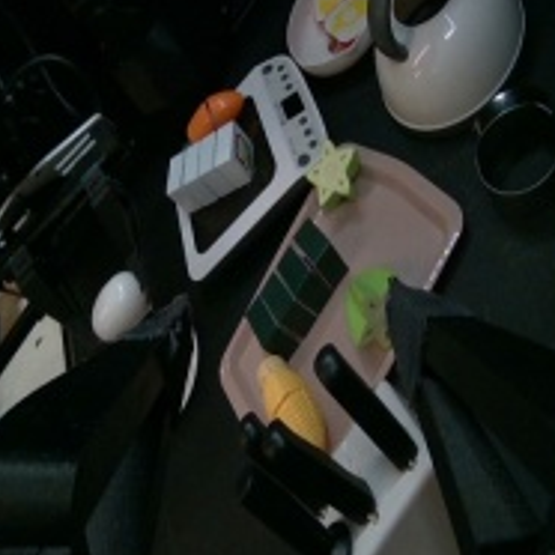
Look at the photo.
Q: Please give distance of the surface at (359, 213) from the surface at (186, 499).
A: 27.4 cm.
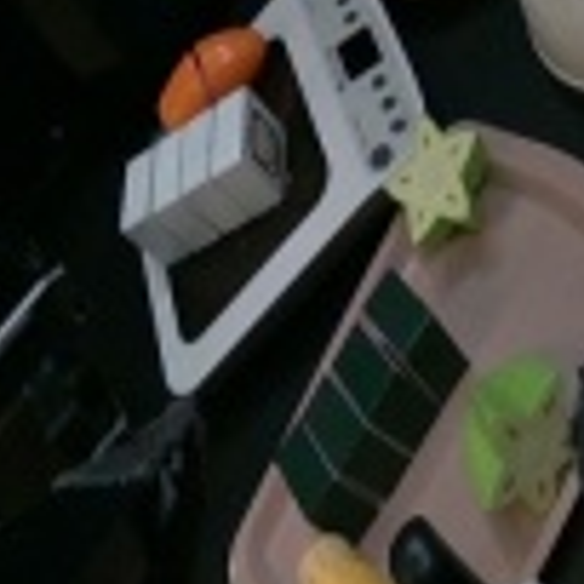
Q: Please give distance of the surface at (375, 500) from the surface at (226, 443).
A: 12.9 cm.
